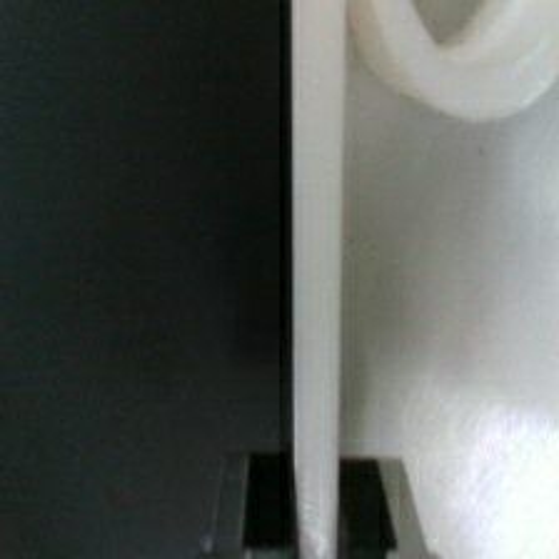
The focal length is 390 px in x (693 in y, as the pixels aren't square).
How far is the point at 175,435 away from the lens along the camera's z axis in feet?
0.33

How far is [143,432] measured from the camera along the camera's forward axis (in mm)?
99

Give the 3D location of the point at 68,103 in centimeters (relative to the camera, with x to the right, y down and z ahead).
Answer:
(-4.7, -2.1, 8.6)

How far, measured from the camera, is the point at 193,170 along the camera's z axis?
0.09 meters

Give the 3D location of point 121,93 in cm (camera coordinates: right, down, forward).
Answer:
(-3.5, -2.2, 8.6)

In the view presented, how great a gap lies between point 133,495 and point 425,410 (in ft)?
0.24

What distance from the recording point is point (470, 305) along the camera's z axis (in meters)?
0.08

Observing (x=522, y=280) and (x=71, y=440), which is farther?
(x=71, y=440)

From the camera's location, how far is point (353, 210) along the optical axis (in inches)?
3.09

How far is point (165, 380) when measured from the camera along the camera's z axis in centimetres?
9.7

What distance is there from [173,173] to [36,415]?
5.0cm

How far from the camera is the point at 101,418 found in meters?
0.10

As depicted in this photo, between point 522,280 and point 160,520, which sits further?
point 160,520

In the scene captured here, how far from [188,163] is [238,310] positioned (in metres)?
0.02

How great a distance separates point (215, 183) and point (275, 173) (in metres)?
0.01

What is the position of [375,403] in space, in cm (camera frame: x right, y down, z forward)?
(1.9, 1.5, 8.3)

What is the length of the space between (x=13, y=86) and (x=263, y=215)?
2.23 inches

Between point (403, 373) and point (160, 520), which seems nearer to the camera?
point (403, 373)

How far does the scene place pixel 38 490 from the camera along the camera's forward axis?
0.10 m

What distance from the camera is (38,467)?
10.0cm
